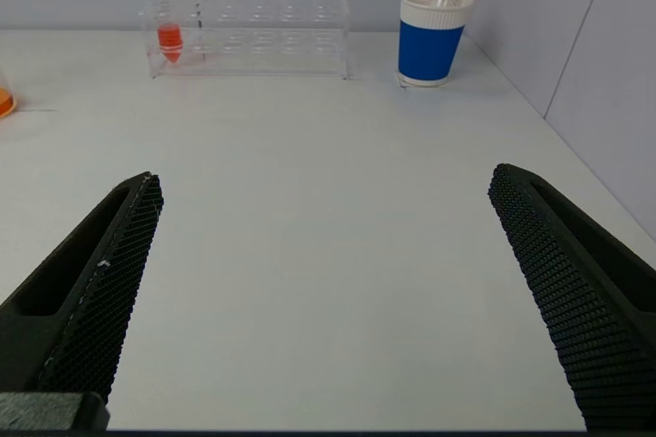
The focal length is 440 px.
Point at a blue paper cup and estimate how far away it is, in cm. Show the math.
Pixel: (431, 23)
Opposite edges: (399, 36), (459, 38)
Span in the image = sqrt((459 - 399)**2 + (38 - 36)**2) = 60 px
Actual span ~ 6.3 cm
Distance = focal length * actual span / span in the image = 440 * 6.3 / 60 = 46.2 cm
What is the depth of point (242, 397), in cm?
22.1
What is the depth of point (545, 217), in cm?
9.9
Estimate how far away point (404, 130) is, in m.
0.429
